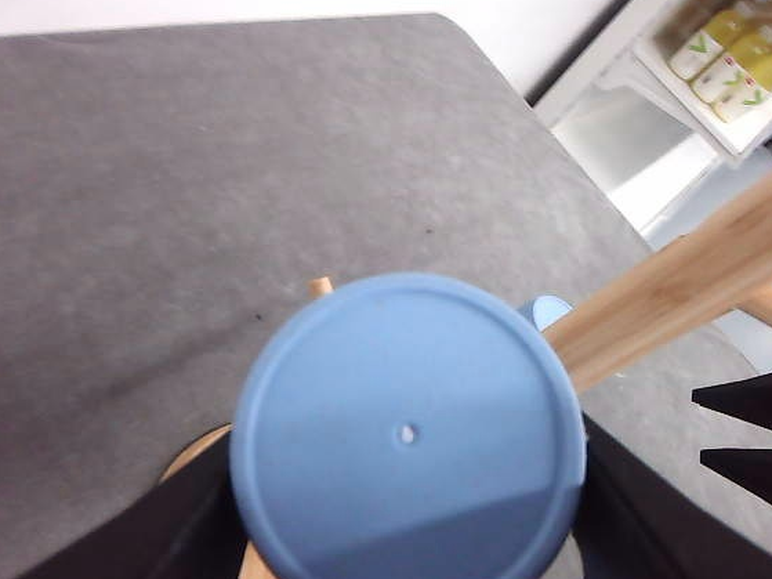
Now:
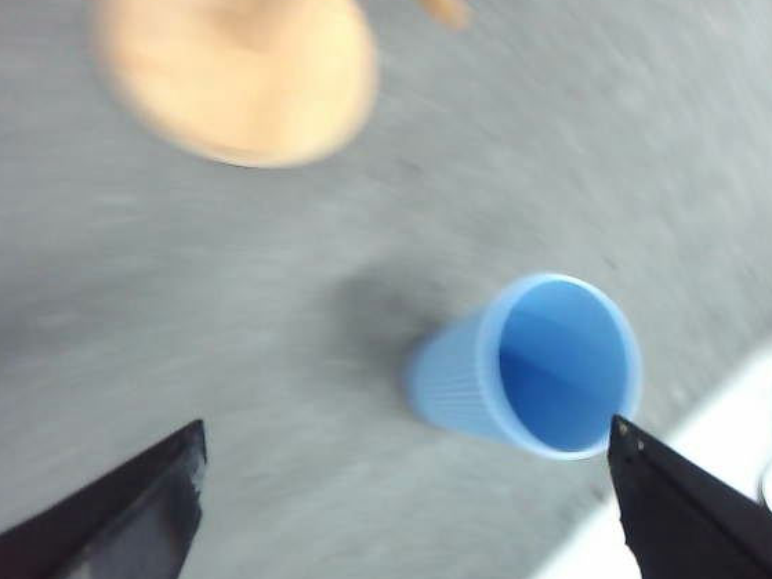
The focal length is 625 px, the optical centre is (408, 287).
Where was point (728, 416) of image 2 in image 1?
out of view
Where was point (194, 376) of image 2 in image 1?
out of view
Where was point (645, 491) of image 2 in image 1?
on the gripper
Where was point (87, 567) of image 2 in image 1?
on the gripper
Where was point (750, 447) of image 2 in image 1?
out of view
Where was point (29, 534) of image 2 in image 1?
on the gripper
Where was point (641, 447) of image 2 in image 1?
on the gripper
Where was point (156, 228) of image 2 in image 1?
out of view
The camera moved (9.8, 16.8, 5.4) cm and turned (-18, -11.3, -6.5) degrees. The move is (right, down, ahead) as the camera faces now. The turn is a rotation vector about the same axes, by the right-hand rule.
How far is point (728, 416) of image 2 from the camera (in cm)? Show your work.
Same point in image 1: out of view, so can't triangulate
Depth by eye ≈ 46.3 cm
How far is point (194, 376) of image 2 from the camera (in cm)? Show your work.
Same point in image 1: out of view, so can't triangulate
Depth by eye ≈ 31.6 cm
